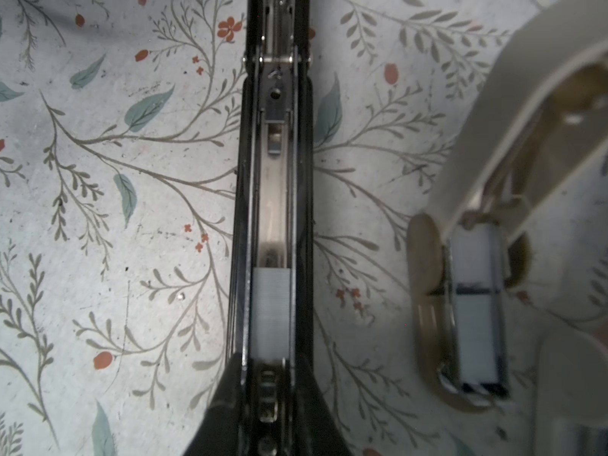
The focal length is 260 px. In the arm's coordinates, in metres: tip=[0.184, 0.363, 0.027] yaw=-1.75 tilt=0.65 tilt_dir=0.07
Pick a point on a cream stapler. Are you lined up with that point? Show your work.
Cream stapler: pixel (485, 150)
Going straight down, the gripper lands at: (273, 352)
Gap right in the image ≈ 0.059 m
Gap up in the image ≈ 0.058 m
Image right, in the arm's axes = (cos(yaw), sin(yaw)) = (cos(-1.75), sin(-1.75)) = (-0.178, -0.984)
Image up, in the arm's axes = (-sin(yaw), cos(yaw)) = (0.984, -0.178)
Move = gap right * image right + gap up * image up = 0.059 * (-0.178, -0.984) + 0.058 * (0.984, -0.178) = (0.047, -0.068) m
Target = tip + move = (0.184, 0.363) + (0.047, -0.068) = (0.231, 0.295) m
Length of the move = sqrt(0.047^2 + (-0.068)^2) = 0.083 m
Lined up (within 0.02 m)? 0.083 >= 0.02, so no
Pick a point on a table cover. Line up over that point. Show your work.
Table cover: pixel (35, 236)
Going straight down, the gripper lands at: (273, 352)
Gap right in the image ≈ -0.129 m
Gap up in the image ≈ 0.050 m
Image right, in the arm's axes = (cos(yaw), sin(yaw)) = (cos(-1.75), sin(-1.75)) = (-0.178, -0.984)
Image up, in the arm's axes = (-sin(yaw), cos(yaw)) = (0.984, -0.178)
Move = gap right * image right + gap up * image up = -0.129 * (-0.178, -0.984) + 0.050 * (0.984, -0.178) = (0.072, 0.118) m
Target = tip + move = (0.184, 0.363) + (0.072, 0.118) = (0.256, 0.481) m
Length of the move = sqrt(0.072^2 + 0.118^2) = 0.138 m
Lined up already (within 0.02 m)? 0.138 >= 0.02, so no
